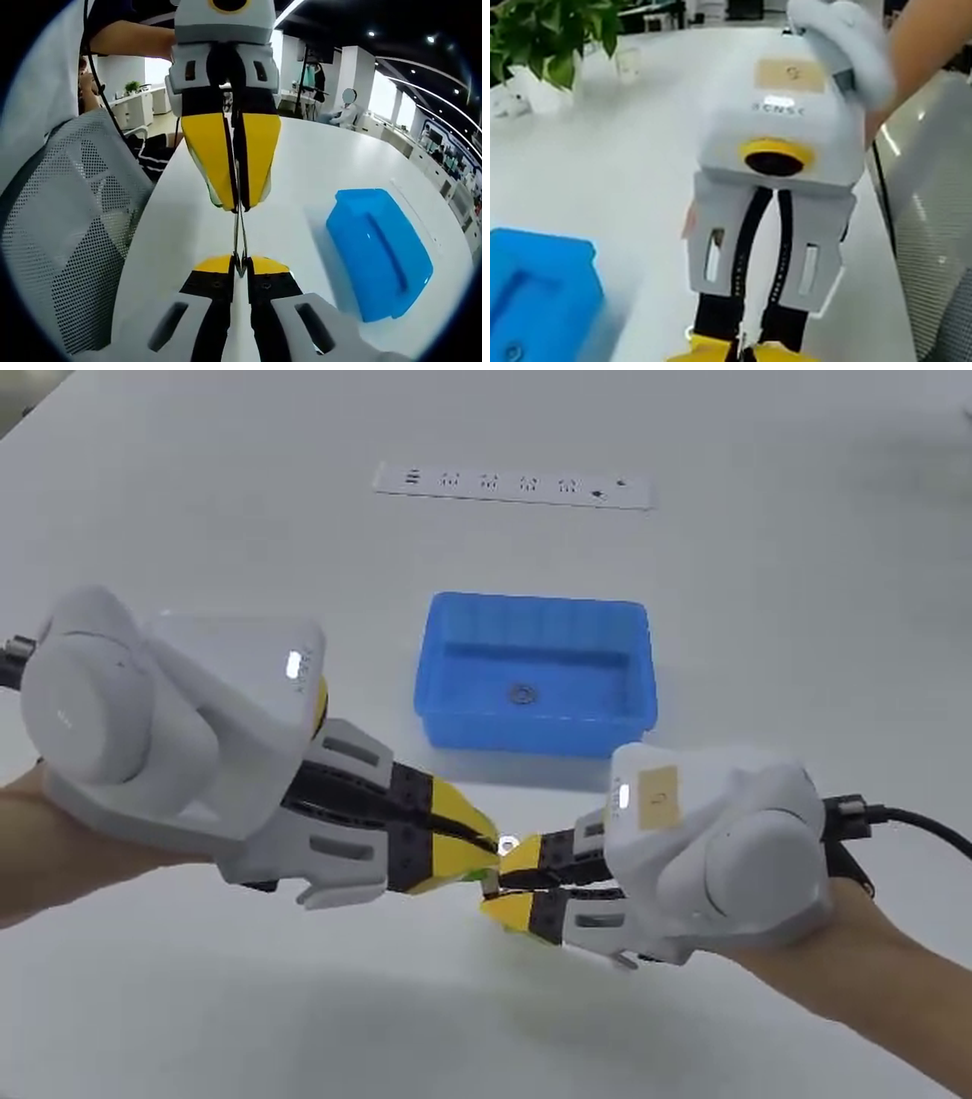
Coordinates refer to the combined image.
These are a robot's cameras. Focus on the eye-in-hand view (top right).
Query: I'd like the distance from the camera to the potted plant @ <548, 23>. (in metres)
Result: 0.485 m.
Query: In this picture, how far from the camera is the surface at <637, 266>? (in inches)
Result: 11.6 in.
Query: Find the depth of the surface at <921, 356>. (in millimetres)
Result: 226 mm.
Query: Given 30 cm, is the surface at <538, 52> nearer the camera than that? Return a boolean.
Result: False
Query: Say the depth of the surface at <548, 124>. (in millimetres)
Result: 618 mm.
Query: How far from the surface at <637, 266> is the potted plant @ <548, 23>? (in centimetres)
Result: 46.5 cm.
